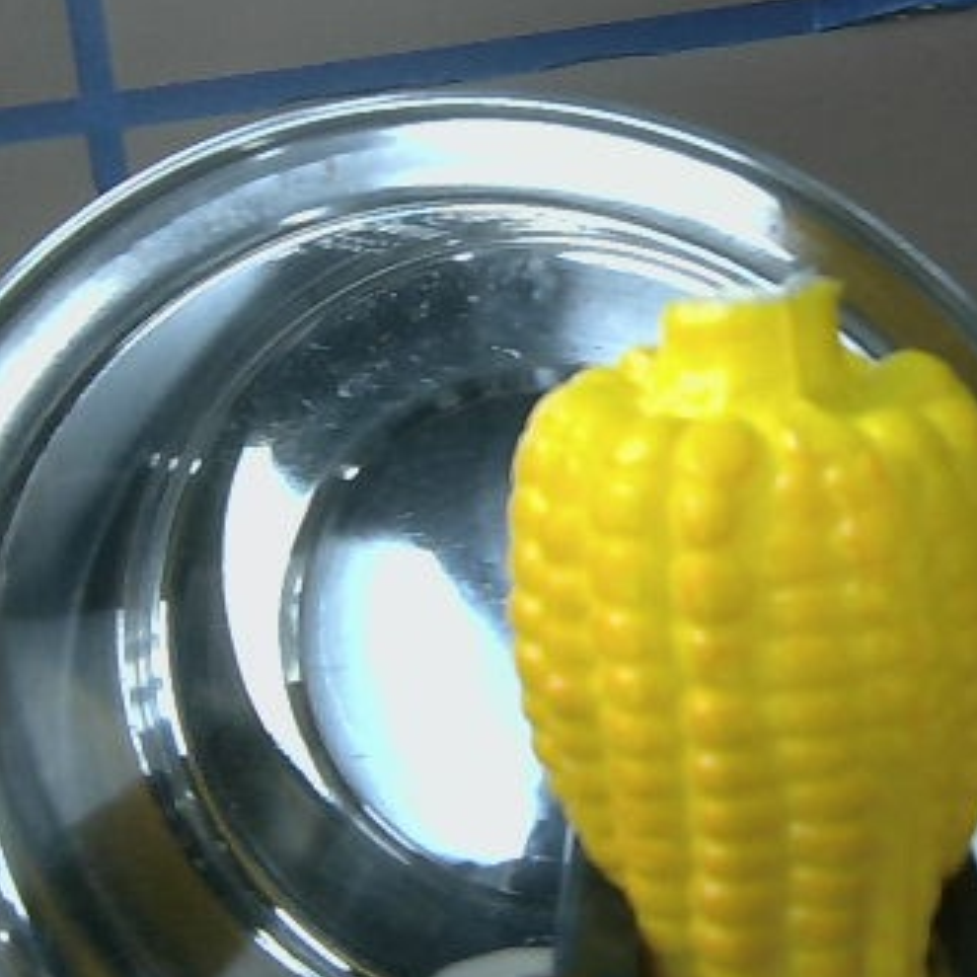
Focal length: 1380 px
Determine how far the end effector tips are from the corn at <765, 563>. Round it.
6 centimeters
